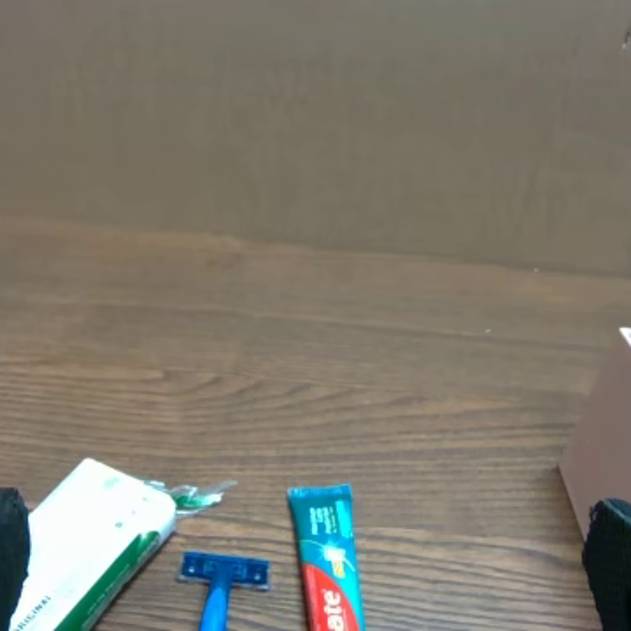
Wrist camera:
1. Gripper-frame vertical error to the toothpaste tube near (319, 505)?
The up/down move of the end effector in its own frame that lines it up with the toothpaste tube near (319, 505) is 6 inches down.
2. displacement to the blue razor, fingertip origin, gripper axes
The blue razor is 1 inch to the left, 6 inches down and 4 inches forward.
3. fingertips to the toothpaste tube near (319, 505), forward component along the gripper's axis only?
About 6 inches along the axis.
